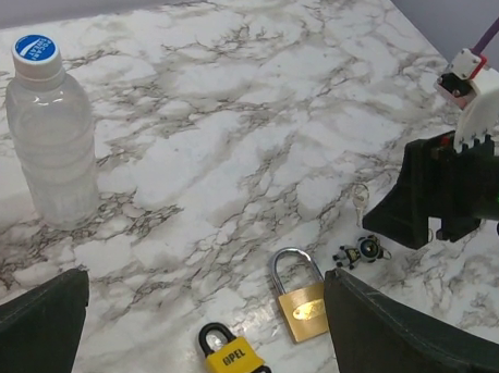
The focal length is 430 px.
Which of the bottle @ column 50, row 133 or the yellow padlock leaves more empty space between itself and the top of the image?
the yellow padlock

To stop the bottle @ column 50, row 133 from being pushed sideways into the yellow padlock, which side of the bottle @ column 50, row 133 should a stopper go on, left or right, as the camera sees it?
right

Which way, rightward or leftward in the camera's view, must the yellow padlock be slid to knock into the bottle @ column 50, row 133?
leftward

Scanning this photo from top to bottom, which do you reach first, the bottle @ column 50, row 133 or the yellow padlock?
the bottle

